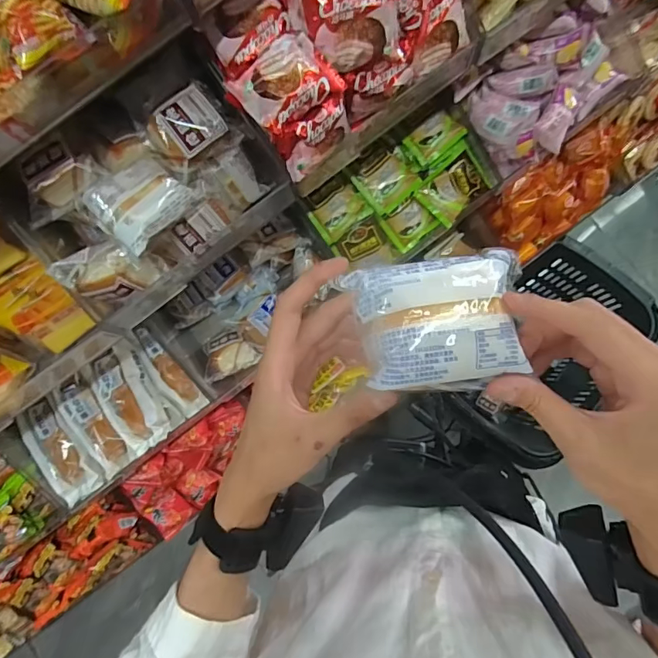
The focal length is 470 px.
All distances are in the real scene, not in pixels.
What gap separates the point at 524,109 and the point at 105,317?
27.13 inches

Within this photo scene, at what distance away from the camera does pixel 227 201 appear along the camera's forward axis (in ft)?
2.102

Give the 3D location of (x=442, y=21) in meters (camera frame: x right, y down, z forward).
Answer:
(0.135, -0.364, 0.551)

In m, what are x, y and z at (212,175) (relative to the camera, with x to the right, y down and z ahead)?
(-0.151, -0.199, 0.606)

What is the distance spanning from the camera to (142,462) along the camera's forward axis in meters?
0.856

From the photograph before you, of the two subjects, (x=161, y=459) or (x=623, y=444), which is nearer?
(x=623, y=444)

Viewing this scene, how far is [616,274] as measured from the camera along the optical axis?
1128mm

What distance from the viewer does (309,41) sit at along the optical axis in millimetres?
507

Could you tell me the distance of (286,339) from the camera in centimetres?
31.3

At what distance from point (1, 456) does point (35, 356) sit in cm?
18.6

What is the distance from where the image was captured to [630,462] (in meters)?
0.270

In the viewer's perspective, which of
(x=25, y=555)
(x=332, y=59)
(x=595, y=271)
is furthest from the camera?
(x=595, y=271)

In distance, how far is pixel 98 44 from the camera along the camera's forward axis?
17.27 inches

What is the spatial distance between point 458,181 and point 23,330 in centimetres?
68.7

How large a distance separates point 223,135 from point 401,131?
0.295m

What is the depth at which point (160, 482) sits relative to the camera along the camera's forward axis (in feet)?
2.967

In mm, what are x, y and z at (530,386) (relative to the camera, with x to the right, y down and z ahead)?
(122, 35, 283)

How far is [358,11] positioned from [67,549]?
992 millimetres

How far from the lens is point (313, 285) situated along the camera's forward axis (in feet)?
0.993

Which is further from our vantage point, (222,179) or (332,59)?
(222,179)

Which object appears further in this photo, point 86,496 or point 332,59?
point 86,496

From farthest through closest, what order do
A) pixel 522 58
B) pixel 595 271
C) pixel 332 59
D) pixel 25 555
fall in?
pixel 595 271, pixel 25 555, pixel 522 58, pixel 332 59

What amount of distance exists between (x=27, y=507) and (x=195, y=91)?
0.726 metres
